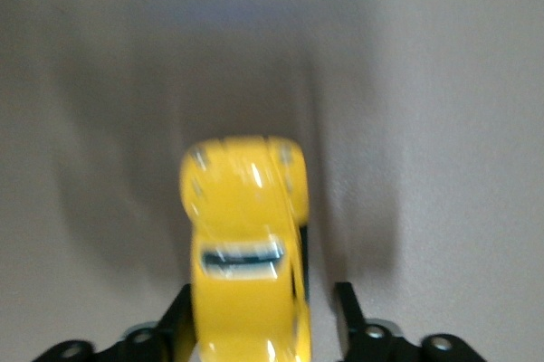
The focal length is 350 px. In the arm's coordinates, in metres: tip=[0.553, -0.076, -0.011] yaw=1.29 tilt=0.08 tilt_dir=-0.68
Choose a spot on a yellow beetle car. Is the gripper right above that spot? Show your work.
Yellow beetle car: pixel (247, 257)
Spot straight below the gripper: (268, 296)
Offset right in the image ~ -0.003 m
Offset up in the image ~ 0.040 m
Image right, in the arm's axes = (cos(yaw), sin(yaw)) = (cos(1.29), sin(1.29)) = (0.277, 0.961)
Image up, in the arm's axes = (-sin(yaw), cos(yaw)) = (-0.961, 0.277)
Move = offset right * image right + offset up * image up = -0.003 * (0.277, 0.961) + 0.040 * (-0.961, 0.277) = (-0.039, 0.008) m
New position = tip + move = (0.553, -0.076) + (-0.039, 0.008) = (0.514, -0.068) m
Length of the move = sqrt((-0.039)**2 + 0.008**2) = 0.040 m
Lined up (within 0.02 m)? 0.040 >= 0.02, so no
